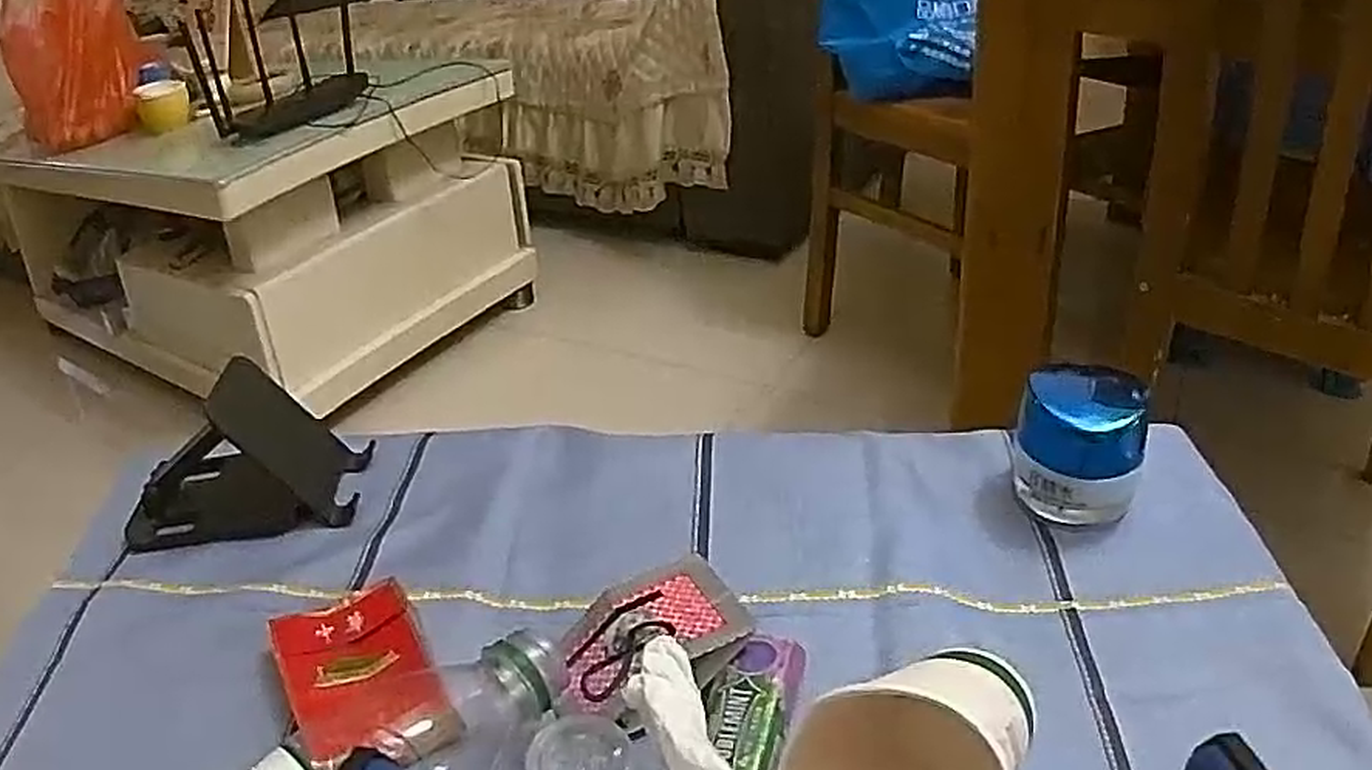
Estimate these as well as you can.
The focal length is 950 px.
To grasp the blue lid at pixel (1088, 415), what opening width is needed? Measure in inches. about 2.3 inches
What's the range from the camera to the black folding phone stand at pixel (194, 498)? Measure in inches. about 17.9 inches
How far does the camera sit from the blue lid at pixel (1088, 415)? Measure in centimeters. about 42.2 centimeters
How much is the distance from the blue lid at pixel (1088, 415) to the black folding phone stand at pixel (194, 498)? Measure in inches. about 18.6 inches
